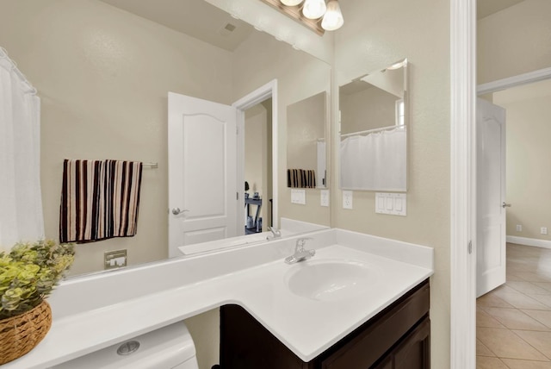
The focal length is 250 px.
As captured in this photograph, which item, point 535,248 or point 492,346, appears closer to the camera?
point 492,346

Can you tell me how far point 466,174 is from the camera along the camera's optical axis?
1119 millimetres

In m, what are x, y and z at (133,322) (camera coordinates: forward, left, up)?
(0.74, 0.43, -0.41)

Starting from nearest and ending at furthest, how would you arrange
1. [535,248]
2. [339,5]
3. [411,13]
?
[411,13] → [339,5] → [535,248]

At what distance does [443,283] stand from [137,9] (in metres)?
1.77

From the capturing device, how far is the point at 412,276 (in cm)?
111

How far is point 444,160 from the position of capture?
1181 millimetres

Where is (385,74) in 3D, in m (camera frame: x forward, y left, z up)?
(1.38, -0.61, 0.61)

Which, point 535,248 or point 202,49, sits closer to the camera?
point 202,49

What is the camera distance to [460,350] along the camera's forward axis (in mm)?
1131

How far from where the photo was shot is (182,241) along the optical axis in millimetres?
1045

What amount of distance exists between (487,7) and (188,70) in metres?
2.83

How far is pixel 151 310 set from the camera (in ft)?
2.66

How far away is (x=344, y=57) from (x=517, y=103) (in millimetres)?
4922

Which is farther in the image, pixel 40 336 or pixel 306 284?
pixel 306 284

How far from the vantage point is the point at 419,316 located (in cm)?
113

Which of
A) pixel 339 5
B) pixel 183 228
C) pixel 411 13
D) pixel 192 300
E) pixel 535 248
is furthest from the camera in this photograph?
pixel 535 248

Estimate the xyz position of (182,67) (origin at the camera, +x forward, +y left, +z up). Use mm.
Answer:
(1035, 389, 490)

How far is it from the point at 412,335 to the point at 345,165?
95 cm

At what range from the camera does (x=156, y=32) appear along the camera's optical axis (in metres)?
0.97

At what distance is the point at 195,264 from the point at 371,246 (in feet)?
3.23

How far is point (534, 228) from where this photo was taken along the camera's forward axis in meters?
4.34

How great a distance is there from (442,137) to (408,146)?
0.50 feet
